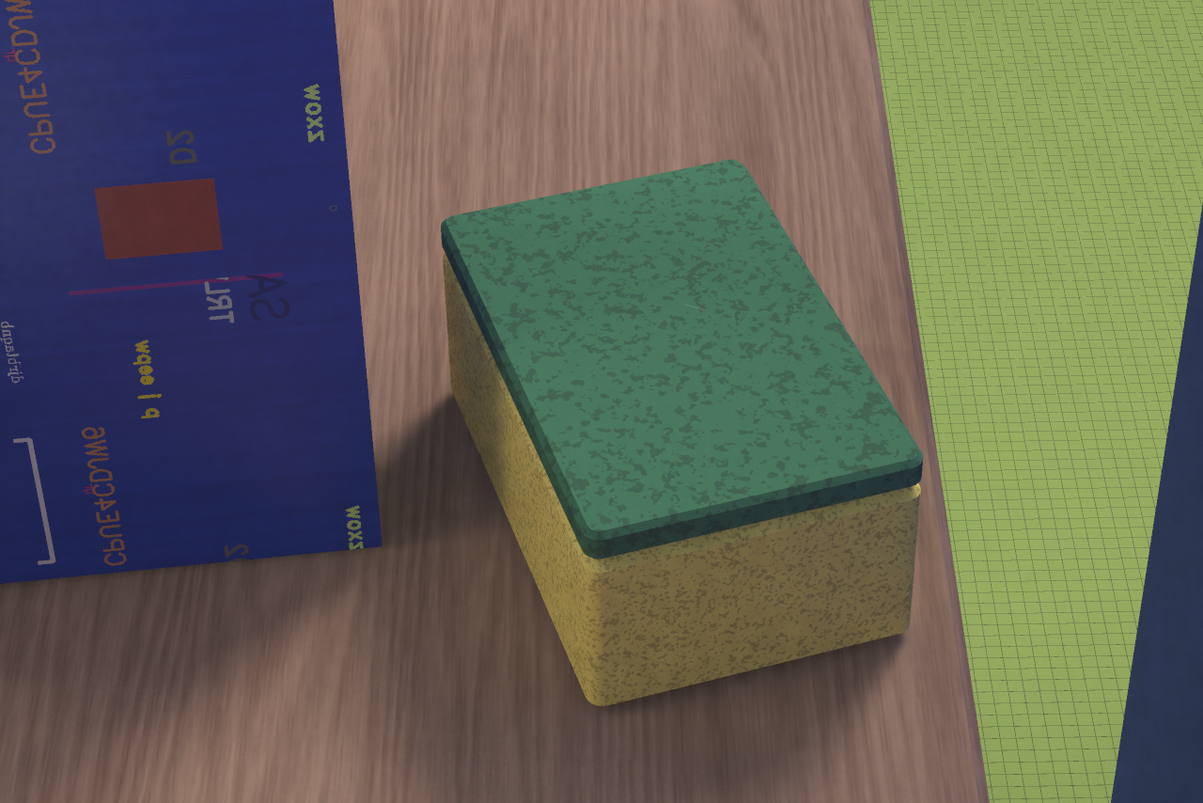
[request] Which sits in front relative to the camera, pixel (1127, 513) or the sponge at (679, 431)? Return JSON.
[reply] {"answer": "sponge at (679, 431)"}
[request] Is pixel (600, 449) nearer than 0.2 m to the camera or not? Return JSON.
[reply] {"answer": false}
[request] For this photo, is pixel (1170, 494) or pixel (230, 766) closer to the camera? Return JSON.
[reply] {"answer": "pixel (230, 766)"}
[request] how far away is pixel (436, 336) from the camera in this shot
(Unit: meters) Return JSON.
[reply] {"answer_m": 0.541}
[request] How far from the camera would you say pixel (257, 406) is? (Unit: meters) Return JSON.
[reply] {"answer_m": 0.472}
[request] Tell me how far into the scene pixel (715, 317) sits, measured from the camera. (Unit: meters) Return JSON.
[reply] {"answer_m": 0.480}
